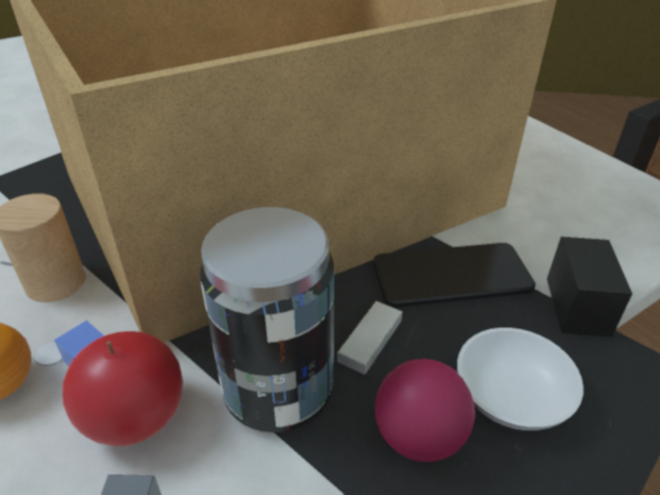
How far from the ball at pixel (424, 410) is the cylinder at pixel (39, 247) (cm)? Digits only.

33.7

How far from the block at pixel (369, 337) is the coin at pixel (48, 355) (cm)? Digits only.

25.8

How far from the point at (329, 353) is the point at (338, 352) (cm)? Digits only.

6.2

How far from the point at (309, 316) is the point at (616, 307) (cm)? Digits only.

27.0

